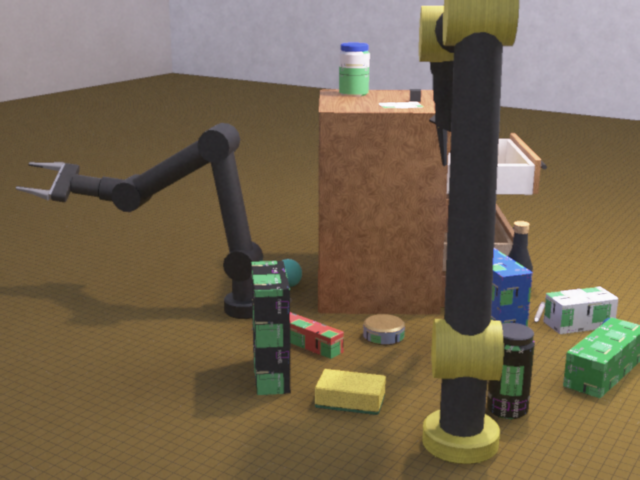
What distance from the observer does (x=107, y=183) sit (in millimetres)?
1928

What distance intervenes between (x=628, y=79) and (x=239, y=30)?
2.29 metres

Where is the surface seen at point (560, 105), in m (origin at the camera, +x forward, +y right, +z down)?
(4.270, 1.185, -0.663)

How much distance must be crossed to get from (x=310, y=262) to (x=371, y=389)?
758mm

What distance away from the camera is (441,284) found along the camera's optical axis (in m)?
1.89

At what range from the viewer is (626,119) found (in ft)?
13.46

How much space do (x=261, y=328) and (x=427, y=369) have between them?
0.35 metres

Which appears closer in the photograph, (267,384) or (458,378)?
(458,378)

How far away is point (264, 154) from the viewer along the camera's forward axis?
338.1 centimetres

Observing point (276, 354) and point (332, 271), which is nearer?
point (276, 354)

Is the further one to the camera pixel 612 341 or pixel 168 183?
pixel 168 183

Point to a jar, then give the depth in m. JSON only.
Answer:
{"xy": [515, 374], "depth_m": 1.458}

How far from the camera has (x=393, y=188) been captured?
1825mm

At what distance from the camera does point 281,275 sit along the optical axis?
1.57 metres

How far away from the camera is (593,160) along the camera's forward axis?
3310 mm

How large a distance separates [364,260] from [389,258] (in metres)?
0.05

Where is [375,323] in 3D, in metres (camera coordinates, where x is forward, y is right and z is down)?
(1.784, 0.114, 0.172)

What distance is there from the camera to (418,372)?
5.430 feet
